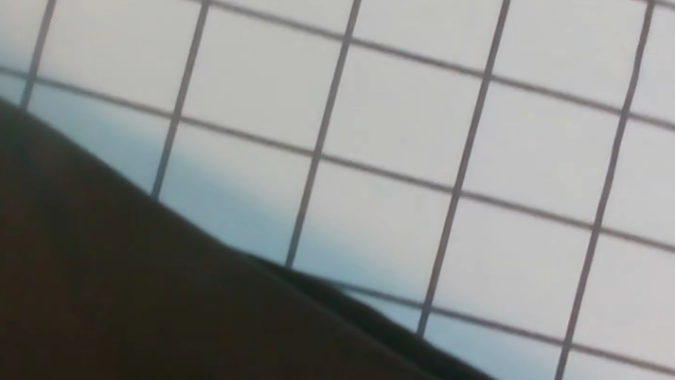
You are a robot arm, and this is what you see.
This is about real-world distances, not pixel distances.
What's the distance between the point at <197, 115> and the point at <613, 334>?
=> distance from the point at <197, 115> to the point at <613, 334> is roughly 153 mm
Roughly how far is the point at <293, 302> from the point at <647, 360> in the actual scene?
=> The point at <293, 302> and the point at <647, 360> sit about 119 mm from each other.
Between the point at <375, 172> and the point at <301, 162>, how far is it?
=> In the real scene, the point at <301, 162> and the point at <375, 172> are separated by 24 mm, point to point.
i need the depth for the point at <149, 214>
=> The distance between the lens and the point at <149, 214> is 261 mm.
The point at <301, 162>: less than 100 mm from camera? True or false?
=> false
